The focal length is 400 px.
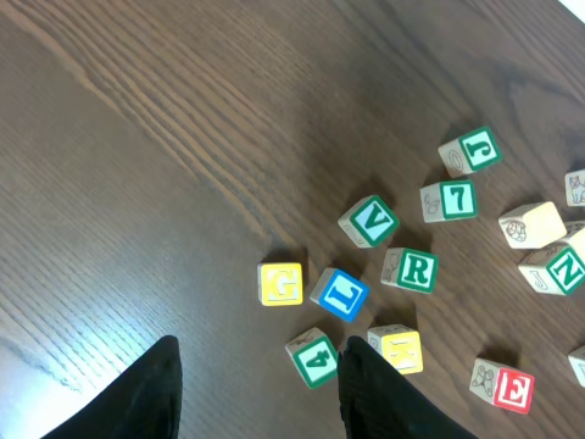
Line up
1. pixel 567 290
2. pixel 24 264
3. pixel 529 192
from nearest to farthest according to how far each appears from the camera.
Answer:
1. pixel 24 264
2. pixel 567 290
3. pixel 529 192

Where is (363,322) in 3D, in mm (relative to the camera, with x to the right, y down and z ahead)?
(58, 85, 331)

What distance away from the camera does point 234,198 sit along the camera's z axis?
0.320 metres

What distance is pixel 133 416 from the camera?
0.061m

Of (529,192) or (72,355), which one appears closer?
(72,355)

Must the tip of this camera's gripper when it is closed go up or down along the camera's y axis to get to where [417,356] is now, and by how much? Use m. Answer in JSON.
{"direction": "down", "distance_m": 0.069}

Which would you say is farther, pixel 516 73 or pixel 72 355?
pixel 516 73

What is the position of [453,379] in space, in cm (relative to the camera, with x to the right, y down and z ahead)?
(13.4, 13.4, 34.1)

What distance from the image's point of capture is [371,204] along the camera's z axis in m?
0.309

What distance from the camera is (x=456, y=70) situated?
1.199ft

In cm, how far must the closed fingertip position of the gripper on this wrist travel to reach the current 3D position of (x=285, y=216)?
23.5

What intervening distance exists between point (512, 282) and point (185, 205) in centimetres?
28.6

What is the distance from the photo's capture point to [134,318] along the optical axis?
0.298 m

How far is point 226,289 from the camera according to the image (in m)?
0.313

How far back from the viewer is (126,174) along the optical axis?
0.306 m

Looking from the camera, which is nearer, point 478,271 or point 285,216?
point 285,216

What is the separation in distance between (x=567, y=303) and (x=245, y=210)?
29.3 centimetres

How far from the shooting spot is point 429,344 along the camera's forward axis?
34.0 centimetres

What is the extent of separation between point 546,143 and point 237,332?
32.1cm

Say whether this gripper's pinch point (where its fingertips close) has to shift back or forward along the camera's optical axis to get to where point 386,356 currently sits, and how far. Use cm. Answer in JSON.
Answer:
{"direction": "forward", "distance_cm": 20.7}

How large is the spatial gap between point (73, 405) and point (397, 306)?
268mm

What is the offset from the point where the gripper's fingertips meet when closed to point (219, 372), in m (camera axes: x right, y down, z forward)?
(-0.048, 0.087, 0.212)

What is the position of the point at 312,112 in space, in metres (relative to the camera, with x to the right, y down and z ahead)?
(0.016, -0.090, 0.338)

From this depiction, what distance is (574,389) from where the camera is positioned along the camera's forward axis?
36.0cm

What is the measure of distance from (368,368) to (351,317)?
22.8 centimetres

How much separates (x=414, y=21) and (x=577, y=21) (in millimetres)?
159

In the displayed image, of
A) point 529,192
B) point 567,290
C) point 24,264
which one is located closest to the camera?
point 24,264
